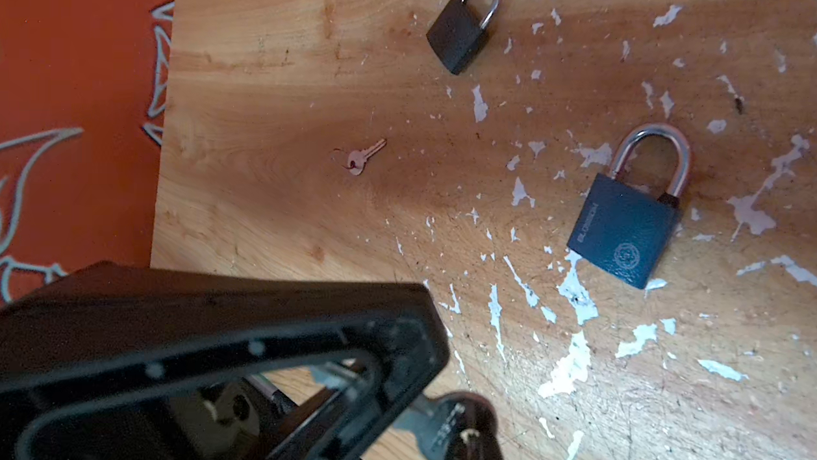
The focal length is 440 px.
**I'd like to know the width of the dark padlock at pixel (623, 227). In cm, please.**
Roughly 3.7 centimetres

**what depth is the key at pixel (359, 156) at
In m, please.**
Roughly 0.311 metres

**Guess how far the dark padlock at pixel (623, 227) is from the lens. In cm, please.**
Roughly 18.3 centimetres

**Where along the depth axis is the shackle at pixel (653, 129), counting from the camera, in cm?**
Roughly 18.3 centimetres

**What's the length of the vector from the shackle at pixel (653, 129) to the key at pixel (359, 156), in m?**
Roughly 0.202 metres

